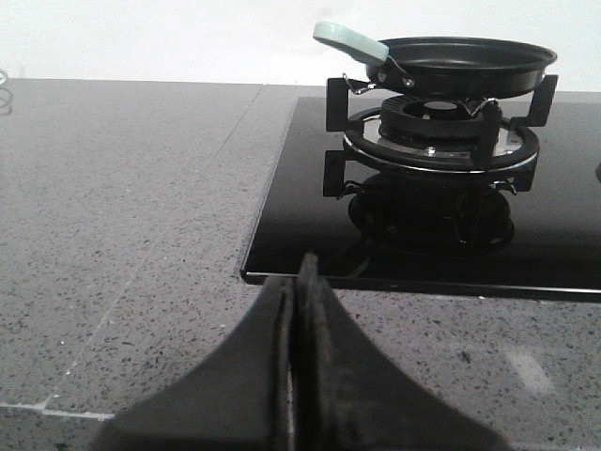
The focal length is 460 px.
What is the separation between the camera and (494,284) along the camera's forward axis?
0.803 ft

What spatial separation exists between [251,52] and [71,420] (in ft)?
1.957

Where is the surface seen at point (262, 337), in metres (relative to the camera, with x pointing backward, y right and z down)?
(-0.086, -0.007, 0.025)

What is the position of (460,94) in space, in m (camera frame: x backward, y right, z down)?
(-0.352, 0.121, -0.084)

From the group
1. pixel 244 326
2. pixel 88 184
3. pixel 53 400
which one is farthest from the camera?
pixel 88 184

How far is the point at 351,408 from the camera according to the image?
0.062 meters

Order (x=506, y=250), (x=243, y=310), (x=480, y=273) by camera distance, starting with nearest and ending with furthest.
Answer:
(x=243, y=310)
(x=480, y=273)
(x=506, y=250)

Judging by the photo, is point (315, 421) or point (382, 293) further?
point (382, 293)

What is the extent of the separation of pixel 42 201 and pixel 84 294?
0.437 ft

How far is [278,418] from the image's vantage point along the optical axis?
0.210 feet

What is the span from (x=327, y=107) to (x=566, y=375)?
29.4cm

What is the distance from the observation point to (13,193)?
1.149 feet

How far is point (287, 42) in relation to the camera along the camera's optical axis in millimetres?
675

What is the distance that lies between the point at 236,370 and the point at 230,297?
0.169 meters

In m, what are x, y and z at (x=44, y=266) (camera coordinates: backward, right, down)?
(-0.262, -0.145, 0.035)

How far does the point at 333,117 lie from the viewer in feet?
1.406

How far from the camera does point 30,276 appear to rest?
0.254 metres

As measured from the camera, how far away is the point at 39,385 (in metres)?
0.187

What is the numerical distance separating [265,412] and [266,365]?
0.015m

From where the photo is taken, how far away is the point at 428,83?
0.354m

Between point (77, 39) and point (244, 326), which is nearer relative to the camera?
point (244, 326)

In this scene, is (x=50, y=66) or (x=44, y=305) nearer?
(x=44, y=305)

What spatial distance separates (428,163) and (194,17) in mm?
453
